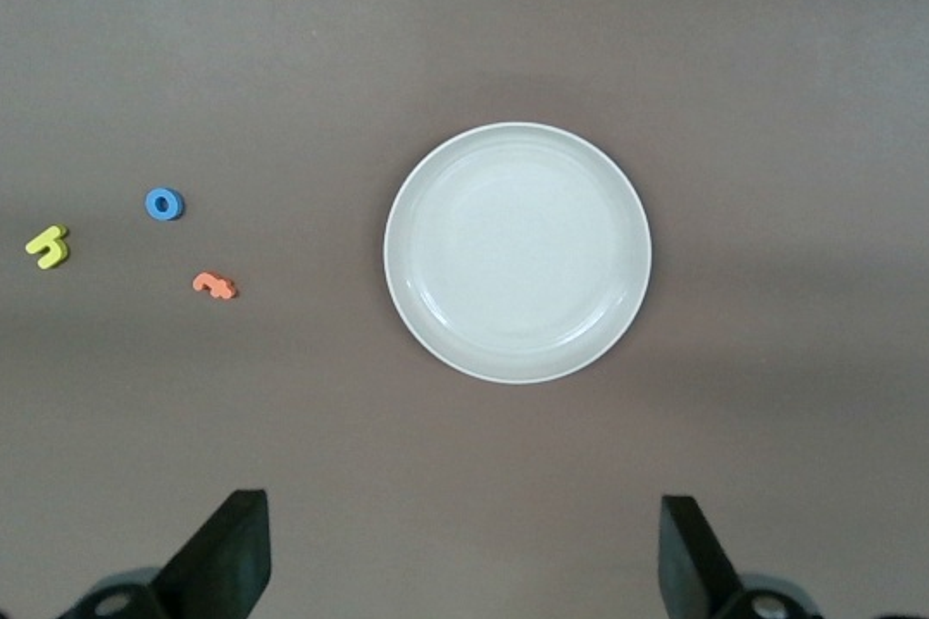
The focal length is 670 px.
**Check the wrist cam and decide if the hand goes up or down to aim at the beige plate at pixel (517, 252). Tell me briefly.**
Up, in the camera frame.

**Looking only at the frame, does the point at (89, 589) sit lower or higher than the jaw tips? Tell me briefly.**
The point at (89, 589) is lower in the frame.

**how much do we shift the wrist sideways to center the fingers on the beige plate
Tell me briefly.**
About 1.7 centimetres to the right.

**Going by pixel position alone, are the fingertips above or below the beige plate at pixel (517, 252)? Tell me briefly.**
The fingertips appear below the beige plate at pixel (517, 252) in the photo.

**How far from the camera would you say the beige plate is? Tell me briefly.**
51.5 centimetres or so.

